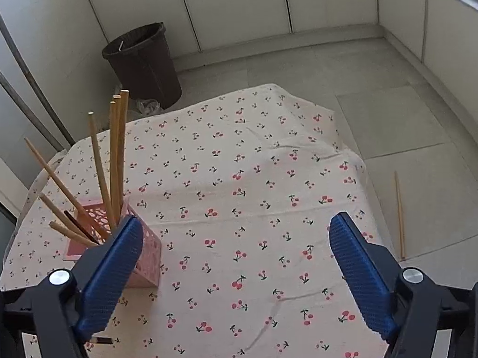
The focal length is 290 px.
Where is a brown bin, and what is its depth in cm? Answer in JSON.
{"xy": [144, 61], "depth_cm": 93.1}
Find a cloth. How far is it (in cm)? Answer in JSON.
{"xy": [265, 186], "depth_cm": 38.5}
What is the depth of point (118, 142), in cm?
24.6
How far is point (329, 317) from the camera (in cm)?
24.3
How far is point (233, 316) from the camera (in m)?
0.268
